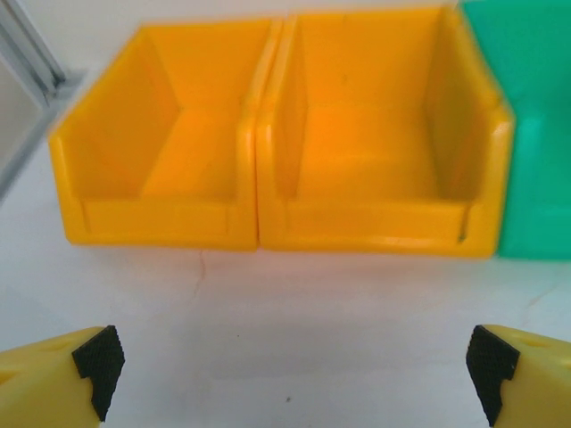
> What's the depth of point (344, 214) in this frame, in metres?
0.185 meters
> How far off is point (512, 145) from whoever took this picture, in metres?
0.162 meters
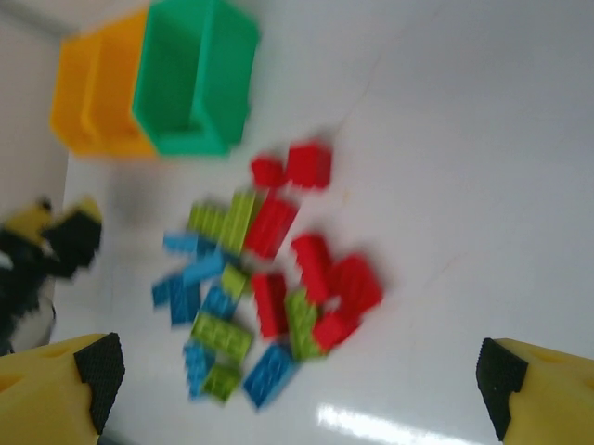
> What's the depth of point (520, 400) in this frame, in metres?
0.078 meters
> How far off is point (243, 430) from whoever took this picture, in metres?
0.387 meters
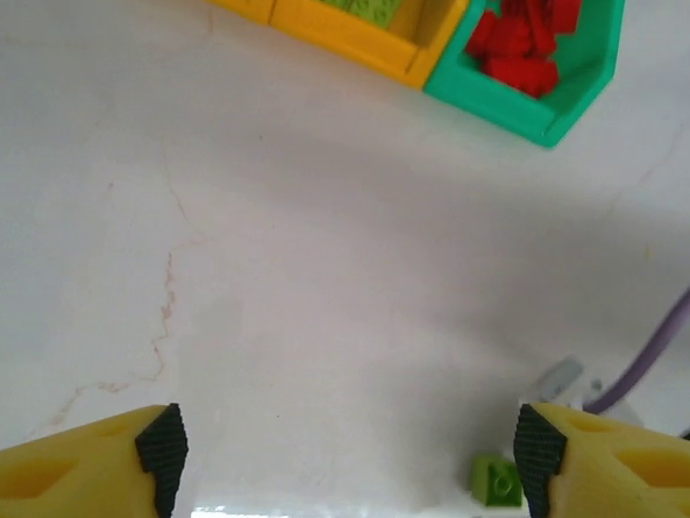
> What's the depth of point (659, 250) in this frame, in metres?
0.422 meters
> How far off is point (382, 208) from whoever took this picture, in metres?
0.355 meters
